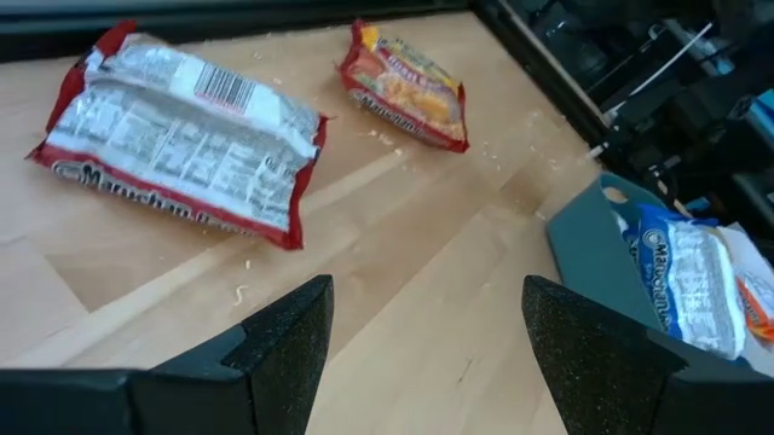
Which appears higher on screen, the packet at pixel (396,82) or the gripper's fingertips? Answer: the packet at pixel (396,82)
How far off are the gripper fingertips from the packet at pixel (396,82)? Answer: 0.288 m
